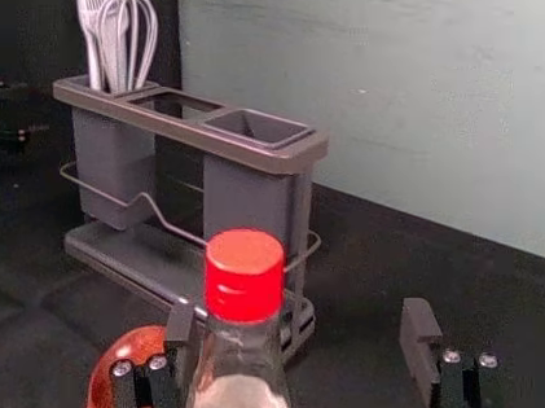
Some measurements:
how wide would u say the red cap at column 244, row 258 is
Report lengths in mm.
27 millimetres.
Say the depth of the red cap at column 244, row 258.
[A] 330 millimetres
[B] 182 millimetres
B
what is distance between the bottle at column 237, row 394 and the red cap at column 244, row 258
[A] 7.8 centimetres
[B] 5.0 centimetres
B
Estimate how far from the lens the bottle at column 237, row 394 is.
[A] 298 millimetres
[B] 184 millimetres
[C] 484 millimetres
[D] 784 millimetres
B
